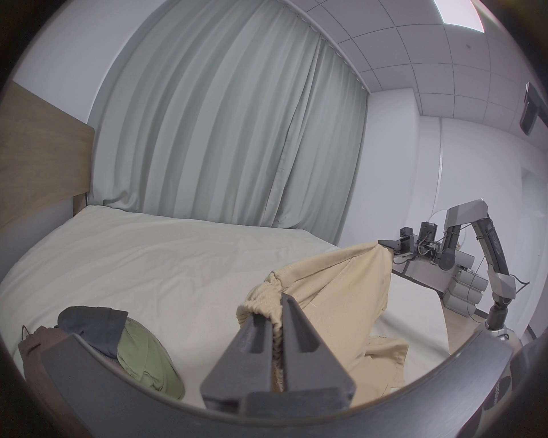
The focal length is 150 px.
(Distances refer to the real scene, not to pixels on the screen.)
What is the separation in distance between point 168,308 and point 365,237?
2.221 metres

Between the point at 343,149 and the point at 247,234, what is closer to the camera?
the point at 247,234

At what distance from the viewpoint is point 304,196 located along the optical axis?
62.29 inches

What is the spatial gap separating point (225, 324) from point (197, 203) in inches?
37.34

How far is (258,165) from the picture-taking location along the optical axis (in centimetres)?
121.9

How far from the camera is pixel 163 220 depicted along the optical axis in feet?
2.594

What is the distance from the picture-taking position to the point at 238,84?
871 mm

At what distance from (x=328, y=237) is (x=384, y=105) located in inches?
93.61

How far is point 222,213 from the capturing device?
117.4 cm

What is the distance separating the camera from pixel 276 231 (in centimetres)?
132.8

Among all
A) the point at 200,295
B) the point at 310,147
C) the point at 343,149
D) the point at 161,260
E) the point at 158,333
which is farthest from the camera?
the point at 343,149

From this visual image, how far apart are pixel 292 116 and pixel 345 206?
1456 mm

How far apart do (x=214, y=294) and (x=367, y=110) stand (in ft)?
10.070

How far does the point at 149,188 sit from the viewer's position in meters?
0.790

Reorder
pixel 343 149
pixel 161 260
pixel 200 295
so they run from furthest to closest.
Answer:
pixel 343 149 → pixel 161 260 → pixel 200 295

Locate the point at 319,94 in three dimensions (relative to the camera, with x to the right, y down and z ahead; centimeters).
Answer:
(49.6, -136.3, 128.1)

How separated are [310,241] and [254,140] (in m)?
0.974

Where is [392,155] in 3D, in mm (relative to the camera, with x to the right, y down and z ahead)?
(1699, -906, 1654)

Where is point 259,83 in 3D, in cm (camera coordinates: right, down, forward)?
(-12.3, -113.0, 95.8)

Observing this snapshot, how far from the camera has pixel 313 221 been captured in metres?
1.785

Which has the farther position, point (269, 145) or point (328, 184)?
point (328, 184)

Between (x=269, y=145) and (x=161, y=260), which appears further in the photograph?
(x=269, y=145)

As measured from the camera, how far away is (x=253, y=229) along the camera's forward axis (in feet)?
4.000
